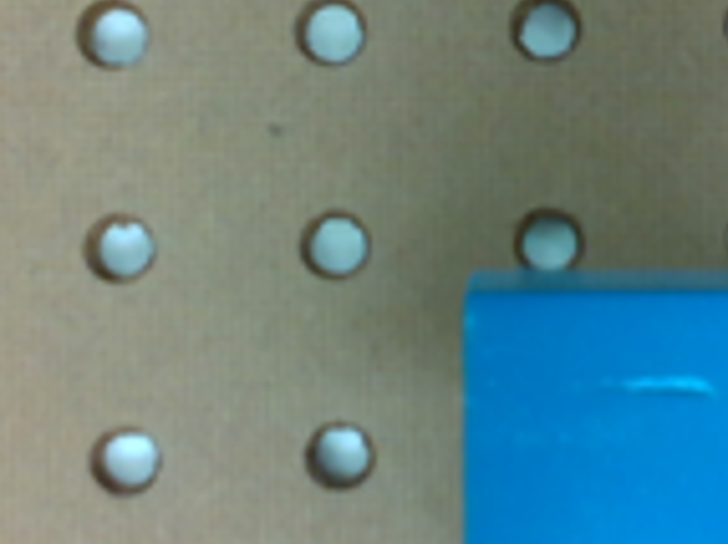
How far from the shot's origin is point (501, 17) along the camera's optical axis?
0.595ft

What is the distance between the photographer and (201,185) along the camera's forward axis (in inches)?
7.29

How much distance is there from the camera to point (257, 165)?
0.185 m

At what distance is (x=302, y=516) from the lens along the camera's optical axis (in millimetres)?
188

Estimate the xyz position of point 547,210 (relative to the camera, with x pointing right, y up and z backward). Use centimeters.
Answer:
(2.2, 0.7, -18.3)

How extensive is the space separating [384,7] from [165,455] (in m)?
0.059

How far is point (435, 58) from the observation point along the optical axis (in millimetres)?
182

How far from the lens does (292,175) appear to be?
0.184 meters

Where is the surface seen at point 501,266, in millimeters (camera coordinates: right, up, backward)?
(16, 1, -184)

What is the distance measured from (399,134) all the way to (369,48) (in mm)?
11

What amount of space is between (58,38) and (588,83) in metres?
0.062

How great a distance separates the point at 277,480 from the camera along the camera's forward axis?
0.188 metres

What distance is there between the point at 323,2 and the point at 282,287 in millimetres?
34

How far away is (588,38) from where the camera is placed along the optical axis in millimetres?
181

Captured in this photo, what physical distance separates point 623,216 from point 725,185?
0.49 inches

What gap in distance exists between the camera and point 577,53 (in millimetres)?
181

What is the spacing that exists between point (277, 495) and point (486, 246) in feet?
0.127

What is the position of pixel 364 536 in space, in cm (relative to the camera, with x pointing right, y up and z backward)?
(0.0, -3.1, -18.8)
